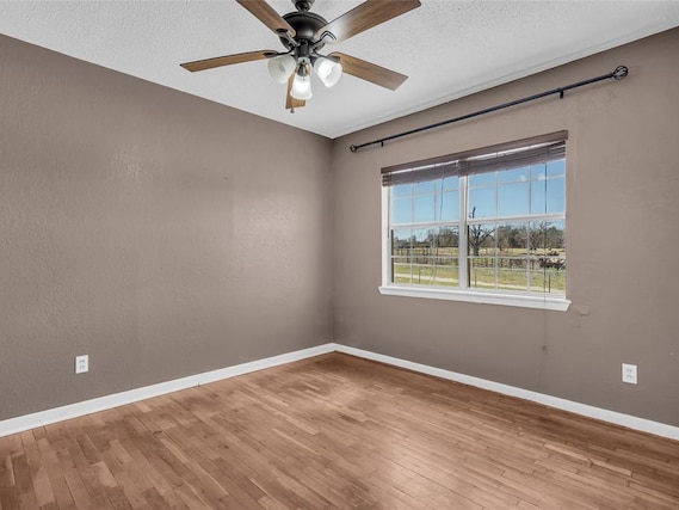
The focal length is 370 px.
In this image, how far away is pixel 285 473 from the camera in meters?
2.08

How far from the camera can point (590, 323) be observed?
9.20ft

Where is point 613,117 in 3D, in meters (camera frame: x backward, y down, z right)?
(-2.71, -0.98, 1.96)

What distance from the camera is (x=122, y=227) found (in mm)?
3050

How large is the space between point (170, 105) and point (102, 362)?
2243 mm

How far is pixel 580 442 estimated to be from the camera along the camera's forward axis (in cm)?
240

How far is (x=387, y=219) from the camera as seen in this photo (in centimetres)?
429

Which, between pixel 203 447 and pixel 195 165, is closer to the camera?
pixel 203 447

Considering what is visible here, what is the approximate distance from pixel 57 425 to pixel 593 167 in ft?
14.1

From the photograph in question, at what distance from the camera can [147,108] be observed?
3187 millimetres

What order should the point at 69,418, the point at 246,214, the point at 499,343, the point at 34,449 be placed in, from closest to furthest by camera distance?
the point at 34,449, the point at 69,418, the point at 499,343, the point at 246,214

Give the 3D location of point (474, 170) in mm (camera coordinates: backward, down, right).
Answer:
(-3465, -779, 1240)

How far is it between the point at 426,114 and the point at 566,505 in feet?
10.8

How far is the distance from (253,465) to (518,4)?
3154 millimetres

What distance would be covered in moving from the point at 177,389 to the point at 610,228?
12.2ft

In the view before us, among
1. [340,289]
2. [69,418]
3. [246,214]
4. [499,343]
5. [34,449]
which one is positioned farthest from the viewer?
[340,289]

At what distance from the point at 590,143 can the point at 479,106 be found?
3.23ft

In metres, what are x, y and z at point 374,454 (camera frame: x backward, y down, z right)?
(-2.27, 1.21, 0.21)

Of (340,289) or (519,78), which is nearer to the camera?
(519,78)

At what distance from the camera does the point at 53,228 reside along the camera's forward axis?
2.71 metres

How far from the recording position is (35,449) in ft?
7.58

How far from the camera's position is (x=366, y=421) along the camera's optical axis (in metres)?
2.73

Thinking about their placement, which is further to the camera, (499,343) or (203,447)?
(499,343)
